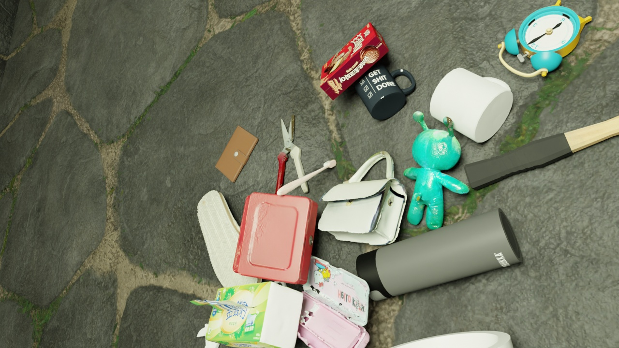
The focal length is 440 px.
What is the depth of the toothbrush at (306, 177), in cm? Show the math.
Edges: (276, 194), (336, 161)
Physical size across the view ≈ 12.8 cm
Size in pixels = sqrt((336 - 276)^2 + (194 - 161)^2) = 68 px
Depth = focal length * physical size / size in pixels = 440 * 12.8 / 68 = 82.8 cm
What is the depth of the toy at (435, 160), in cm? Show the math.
Edges: (422, 112), (431, 230)
Physical size across the view ≈ 19.5 cm
Size in pixels = sqrt((431 - 422)^2 + (230 - 112)^2) = 118 px
Depth = focal length * physical size / size in pixels = 440 * 19.5 / 118 = 72.7 cm
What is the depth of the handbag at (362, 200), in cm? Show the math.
Edges: (380, 151), (380, 245)
Physical size across the view ≈ 16.8 cm
Size in pixels = 245 - 151 = 94 px
Depth = focal length * physical size / size in pixels = 440 * 16.8 / 94 = 78.6 cm
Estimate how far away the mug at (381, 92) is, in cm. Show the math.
Edges: (366, 108), (409, 72)
Physical size across the view ≈ 10.6 cm
Size in pixels = sqrt((409 - 366)^2 + (108 - 72)^2) = 56 px
Depth = focal length * physical size / size in pixels = 440 * 10.6 / 56 = 83.3 cm
